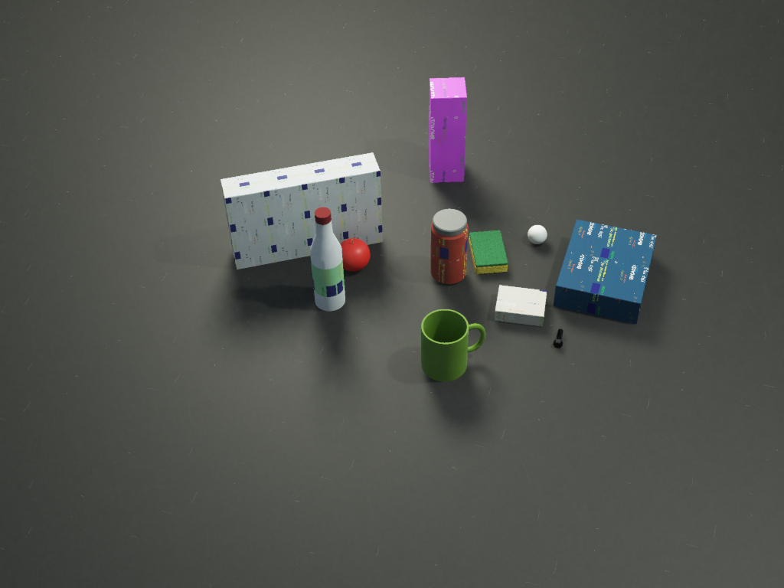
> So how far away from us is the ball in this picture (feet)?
7.3 ft
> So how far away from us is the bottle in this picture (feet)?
6.7 ft
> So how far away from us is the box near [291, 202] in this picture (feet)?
7.0 ft
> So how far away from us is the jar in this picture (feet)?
6.9 ft
